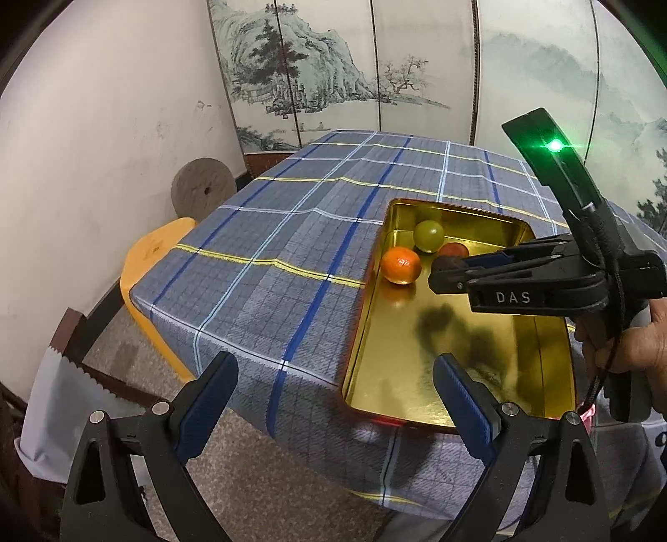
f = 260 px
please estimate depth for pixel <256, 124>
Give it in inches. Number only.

53.1

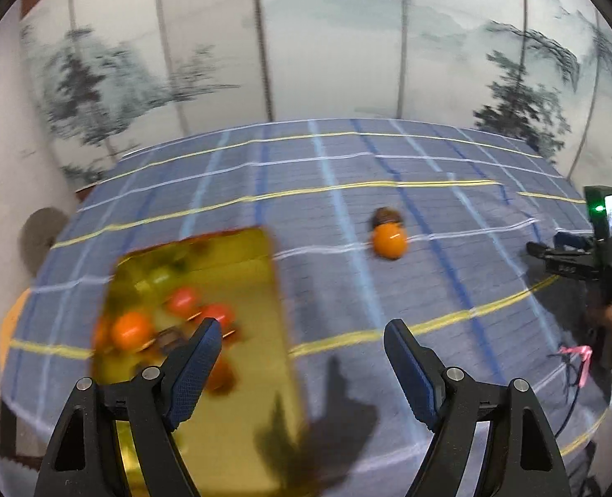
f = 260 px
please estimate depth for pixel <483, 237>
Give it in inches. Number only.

11.1

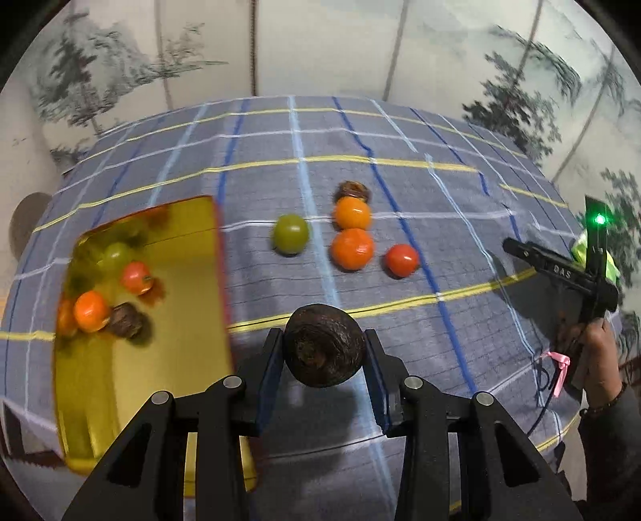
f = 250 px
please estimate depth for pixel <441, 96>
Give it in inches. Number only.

27.3

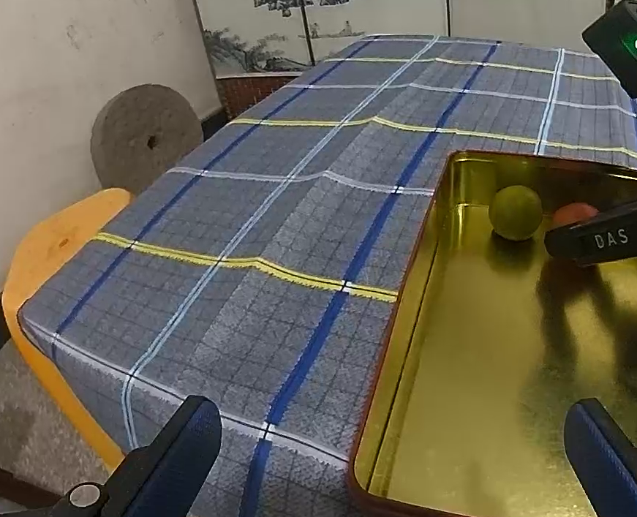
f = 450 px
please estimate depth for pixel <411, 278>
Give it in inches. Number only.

8.4

